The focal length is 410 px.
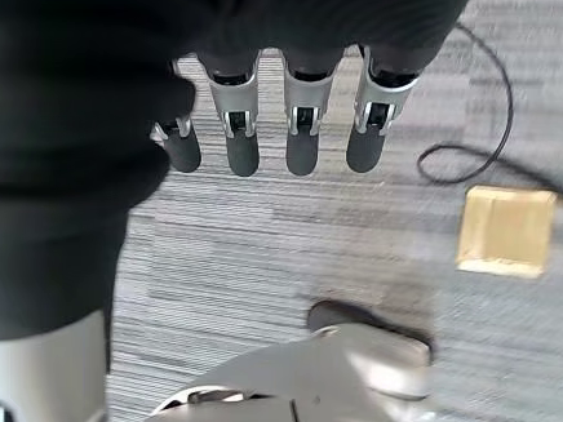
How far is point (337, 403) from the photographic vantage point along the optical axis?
16.4cm

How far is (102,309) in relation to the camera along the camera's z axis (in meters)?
0.065

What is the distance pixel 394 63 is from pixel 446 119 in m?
0.513

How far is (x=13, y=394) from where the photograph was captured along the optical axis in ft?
0.186

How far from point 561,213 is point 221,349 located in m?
0.499

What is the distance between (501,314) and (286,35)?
57.8cm

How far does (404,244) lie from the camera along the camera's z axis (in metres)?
0.578

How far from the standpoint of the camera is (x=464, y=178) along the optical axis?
578 millimetres

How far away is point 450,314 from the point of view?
560mm

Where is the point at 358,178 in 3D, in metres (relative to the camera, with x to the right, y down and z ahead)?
(0.109, -0.045, 0.594)

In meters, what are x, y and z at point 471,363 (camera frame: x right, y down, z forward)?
(0.263, 0.210, 0.549)

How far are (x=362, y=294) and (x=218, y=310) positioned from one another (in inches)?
8.34

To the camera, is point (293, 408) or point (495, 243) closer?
point (293, 408)

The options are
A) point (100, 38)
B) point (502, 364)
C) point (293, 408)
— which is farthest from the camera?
point (502, 364)

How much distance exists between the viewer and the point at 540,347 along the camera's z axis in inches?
21.10

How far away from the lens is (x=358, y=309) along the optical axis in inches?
22.98

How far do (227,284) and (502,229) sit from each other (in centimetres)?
38.6

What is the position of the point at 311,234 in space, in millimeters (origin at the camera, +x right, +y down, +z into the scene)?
(45, 35, 599)

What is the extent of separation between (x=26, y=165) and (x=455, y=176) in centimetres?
59.8

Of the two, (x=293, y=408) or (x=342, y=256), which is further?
(x=342, y=256)

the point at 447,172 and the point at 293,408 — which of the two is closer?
the point at 293,408

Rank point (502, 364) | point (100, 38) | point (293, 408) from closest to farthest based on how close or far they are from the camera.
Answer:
point (100, 38) < point (293, 408) < point (502, 364)

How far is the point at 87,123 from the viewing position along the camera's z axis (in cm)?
5.0
